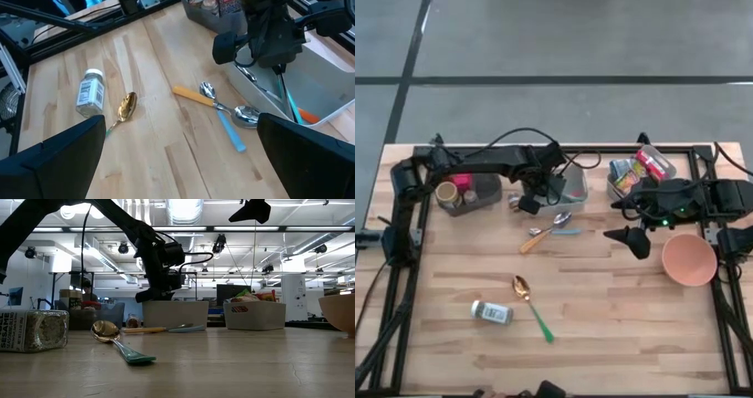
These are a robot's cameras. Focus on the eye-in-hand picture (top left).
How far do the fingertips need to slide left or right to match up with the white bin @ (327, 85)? Estimate: 26.6 cm to the right.
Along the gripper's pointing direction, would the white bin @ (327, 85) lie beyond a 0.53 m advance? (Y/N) N
